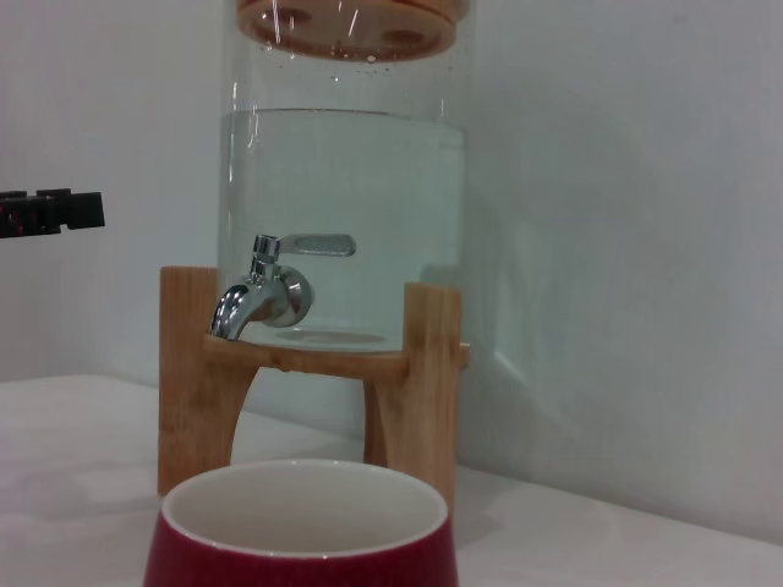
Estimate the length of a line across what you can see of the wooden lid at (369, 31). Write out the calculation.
True size ≈ 12.1 cm
Edges: (241, 31), (455, 31)
Size in the image = 455 - 241 = 214 px
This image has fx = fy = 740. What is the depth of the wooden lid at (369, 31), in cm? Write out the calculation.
Distance from the camera = focal length * true size / size in the image = 740 * 12.1 / 214 = 41.8 cm
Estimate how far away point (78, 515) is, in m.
0.433
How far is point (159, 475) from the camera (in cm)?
46.6
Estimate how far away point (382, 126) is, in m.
0.407
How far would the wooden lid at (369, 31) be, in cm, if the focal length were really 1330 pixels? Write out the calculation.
Distance from the camera = focal length * true size / size in the image = 1330 * 12.1 / 214 = 75.2 cm
